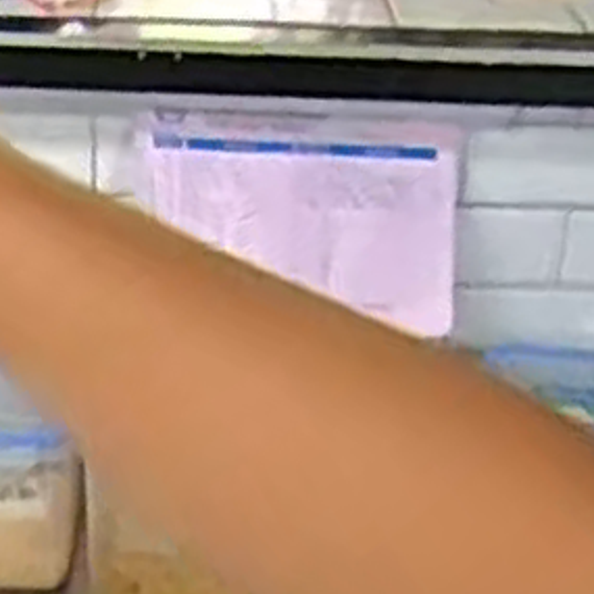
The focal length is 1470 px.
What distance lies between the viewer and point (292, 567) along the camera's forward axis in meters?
0.371

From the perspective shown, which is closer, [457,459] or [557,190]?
[457,459]

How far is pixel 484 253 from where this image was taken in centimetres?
101.8

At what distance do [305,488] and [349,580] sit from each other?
0.024 meters

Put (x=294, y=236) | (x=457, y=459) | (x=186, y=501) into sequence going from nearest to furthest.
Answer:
1. (x=457, y=459)
2. (x=186, y=501)
3. (x=294, y=236)

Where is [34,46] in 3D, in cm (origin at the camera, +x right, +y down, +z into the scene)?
(-17.2, -16.4, 94.8)

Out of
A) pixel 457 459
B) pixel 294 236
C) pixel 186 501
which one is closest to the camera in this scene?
pixel 457 459

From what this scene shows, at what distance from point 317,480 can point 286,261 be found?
22.63 inches

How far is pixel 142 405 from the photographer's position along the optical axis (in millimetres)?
382

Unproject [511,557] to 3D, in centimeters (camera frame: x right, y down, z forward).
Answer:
(4.9, 5.9, 34.4)

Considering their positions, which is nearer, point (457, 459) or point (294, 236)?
point (457, 459)

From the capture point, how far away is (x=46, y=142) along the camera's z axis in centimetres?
98.6

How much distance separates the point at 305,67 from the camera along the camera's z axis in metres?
0.950

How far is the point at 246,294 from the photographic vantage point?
0.377 meters

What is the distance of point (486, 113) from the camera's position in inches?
37.29

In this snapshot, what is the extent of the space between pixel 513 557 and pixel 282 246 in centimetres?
59.8

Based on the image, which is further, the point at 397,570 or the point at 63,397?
the point at 63,397

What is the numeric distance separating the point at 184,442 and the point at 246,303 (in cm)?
3.9

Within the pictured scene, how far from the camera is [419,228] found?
3.148ft

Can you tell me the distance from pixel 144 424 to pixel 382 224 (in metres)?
0.588

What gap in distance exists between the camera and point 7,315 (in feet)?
1.284

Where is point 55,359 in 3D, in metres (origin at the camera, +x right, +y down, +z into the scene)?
(-0.065, 0.017, 0.391)
